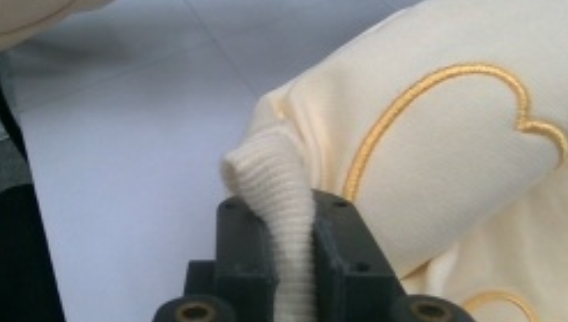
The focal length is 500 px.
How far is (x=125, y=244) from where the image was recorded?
0.628 feet

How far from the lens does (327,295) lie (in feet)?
0.263

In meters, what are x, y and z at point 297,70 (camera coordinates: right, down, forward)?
(0.006, -0.045, 0.256)

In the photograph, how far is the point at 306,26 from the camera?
0.279m

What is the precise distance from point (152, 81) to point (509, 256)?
18.0 centimetres

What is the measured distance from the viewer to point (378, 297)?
0.247 feet

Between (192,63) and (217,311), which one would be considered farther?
(192,63)

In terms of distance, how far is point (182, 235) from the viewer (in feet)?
0.633

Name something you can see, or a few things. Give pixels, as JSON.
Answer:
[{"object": "garment", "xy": [555, 180]}]

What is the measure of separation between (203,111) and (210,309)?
0.584ft

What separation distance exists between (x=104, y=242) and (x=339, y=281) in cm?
14.1

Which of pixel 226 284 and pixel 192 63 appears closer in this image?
pixel 226 284

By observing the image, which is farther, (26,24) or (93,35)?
(93,35)

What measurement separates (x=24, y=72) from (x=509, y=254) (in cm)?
25.0

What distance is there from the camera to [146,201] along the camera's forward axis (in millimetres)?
205

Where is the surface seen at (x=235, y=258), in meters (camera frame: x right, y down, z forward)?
(-0.008, 0.016, 0.079)

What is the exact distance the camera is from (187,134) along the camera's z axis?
0.229 m

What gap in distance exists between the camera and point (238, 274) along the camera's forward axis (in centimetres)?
7.5
